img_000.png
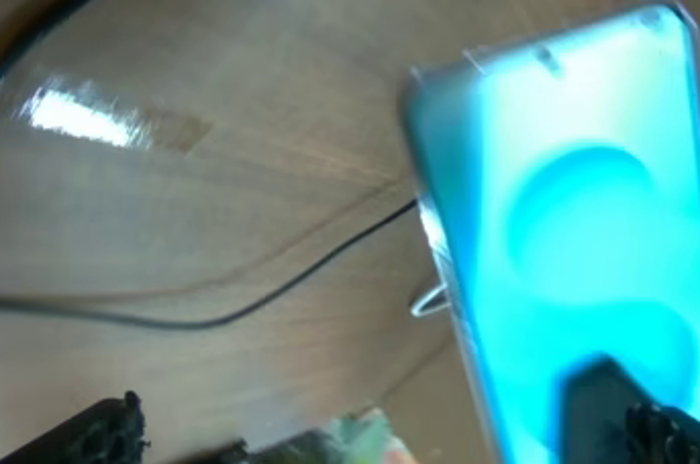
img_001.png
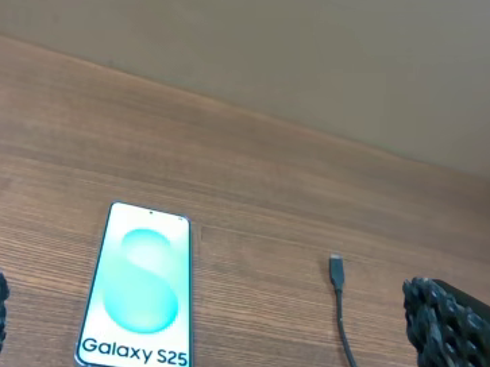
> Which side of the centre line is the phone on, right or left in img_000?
Right
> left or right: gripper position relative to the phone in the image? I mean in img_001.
Right
